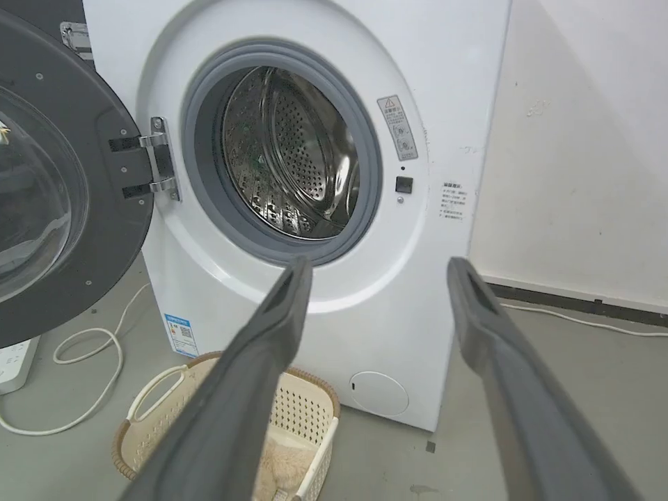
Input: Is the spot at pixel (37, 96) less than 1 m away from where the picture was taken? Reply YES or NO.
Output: YES
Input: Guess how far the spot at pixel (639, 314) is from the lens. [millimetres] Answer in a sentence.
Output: Measured from the camera, the spot at pixel (639, 314) is 848 mm away.
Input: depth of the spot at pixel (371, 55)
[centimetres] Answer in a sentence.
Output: In this image, the depth of the spot at pixel (371, 55) is roughly 39.7 cm.
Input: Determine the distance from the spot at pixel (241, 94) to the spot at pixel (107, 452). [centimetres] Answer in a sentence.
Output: The direct distance between the spot at pixel (241, 94) and the spot at pixel (107, 452) works out to 68.6 cm.
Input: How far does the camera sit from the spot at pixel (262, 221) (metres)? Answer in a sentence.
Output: From the lens, the spot at pixel (262, 221) is about 0.676 m away.
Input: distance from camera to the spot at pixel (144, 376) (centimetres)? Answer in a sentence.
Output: Seen from the camera, the spot at pixel (144, 376) lies at a depth of 80.6 cm.
